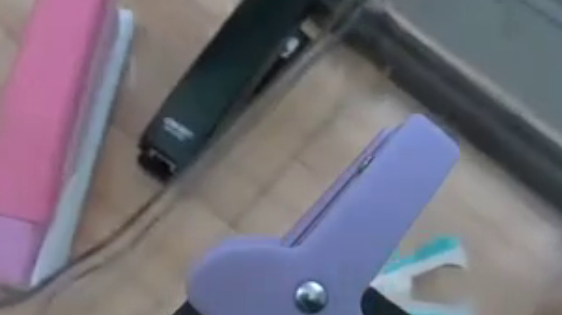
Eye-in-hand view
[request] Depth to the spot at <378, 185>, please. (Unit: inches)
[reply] About 4.0 inches.
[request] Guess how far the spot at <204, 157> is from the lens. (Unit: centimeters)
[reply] About 32.7 centimeters.
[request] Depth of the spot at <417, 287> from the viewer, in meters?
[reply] About 0.324 meters.
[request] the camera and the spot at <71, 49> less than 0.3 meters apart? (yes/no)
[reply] Yes.
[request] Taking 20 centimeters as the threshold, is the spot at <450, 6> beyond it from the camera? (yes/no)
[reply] Yes.
